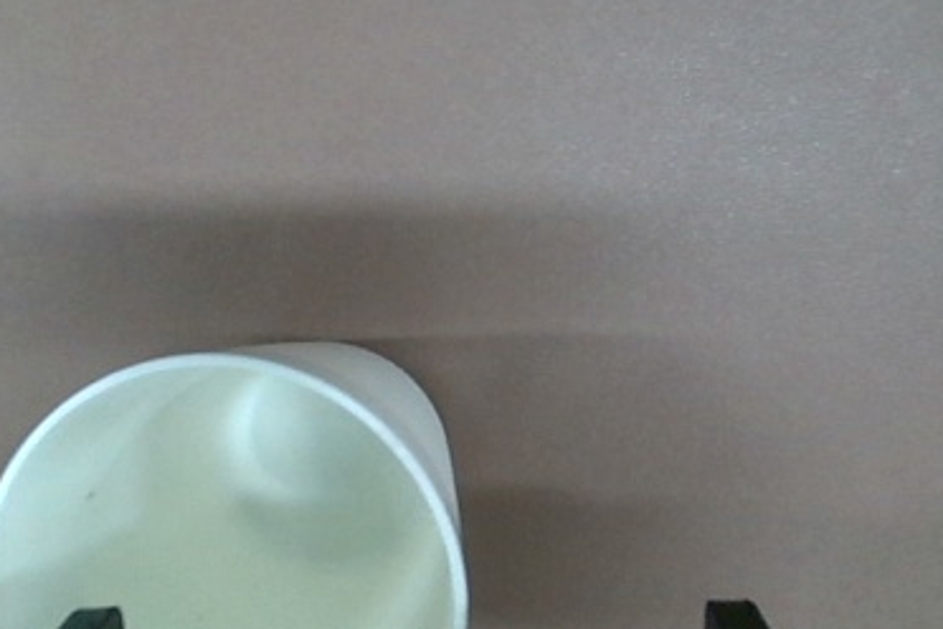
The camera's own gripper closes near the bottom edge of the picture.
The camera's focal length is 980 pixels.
Prompt: To get my fingers lined up with the cup, which way and how far do I move sideways? Reply in plain English.
Response: Just about 4.0 cm left.

Prompt: What's the z-distance of the cup from the camera? Reply in plain English.
Response: About 22.6 cm.

